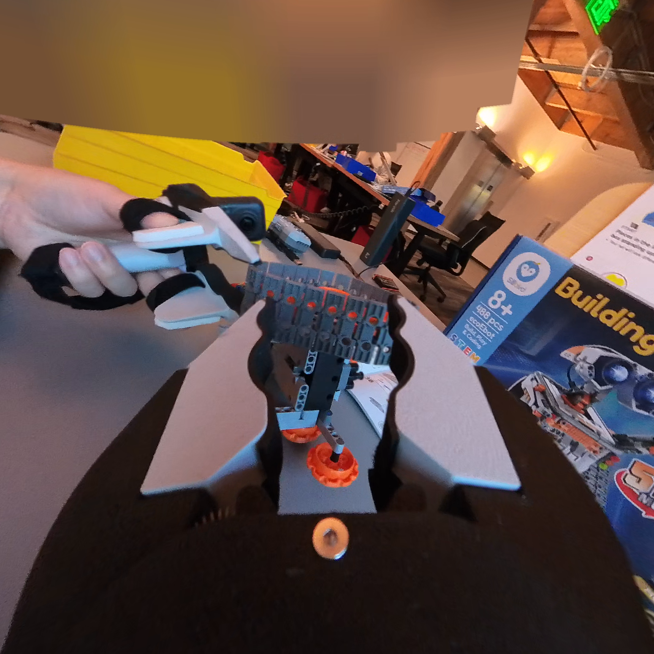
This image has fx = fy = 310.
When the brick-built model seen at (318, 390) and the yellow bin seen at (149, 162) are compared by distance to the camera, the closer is the brick-built model.
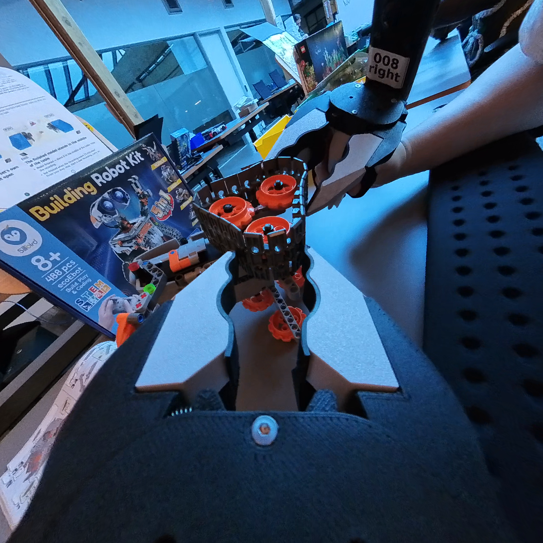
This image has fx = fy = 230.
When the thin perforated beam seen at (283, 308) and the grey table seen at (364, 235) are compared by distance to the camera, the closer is the thin perforated beam.
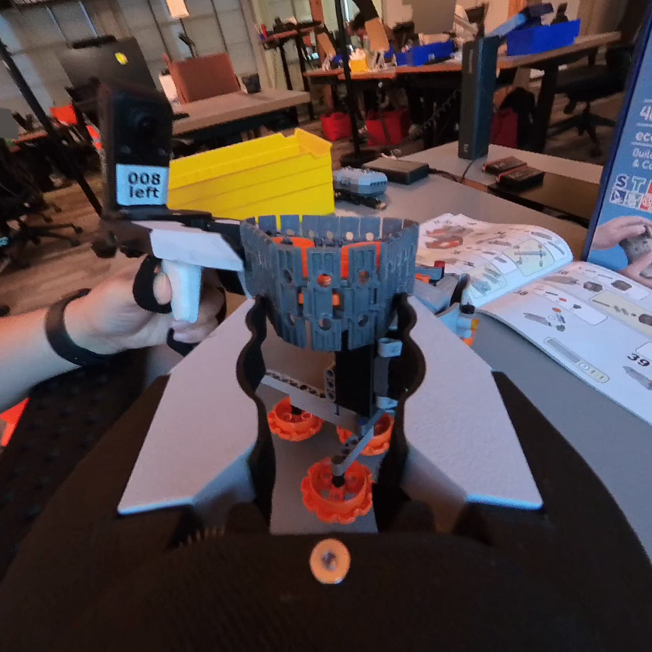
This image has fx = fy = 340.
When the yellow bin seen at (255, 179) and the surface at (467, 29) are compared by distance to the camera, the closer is the yellow bin seen at (255, 179).
